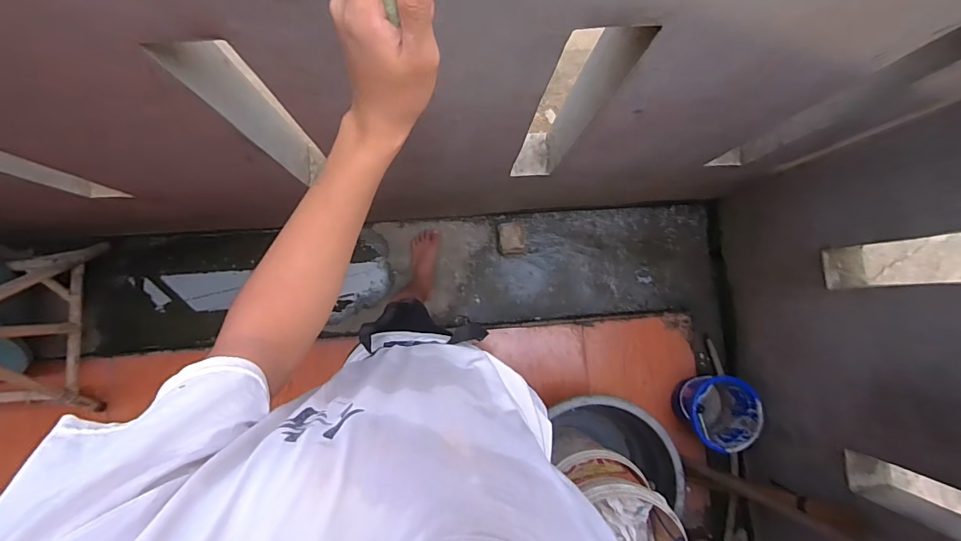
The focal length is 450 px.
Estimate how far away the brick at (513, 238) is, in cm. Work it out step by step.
Opposite edges: (511, 221), (511, 255)
Physical size ~ 12.1 cm
Apparent size = 255 - 221 = 34 px
Depth = focal length * physical size / apparent size = 450 * 12.1 / 34 = 160.1 cm
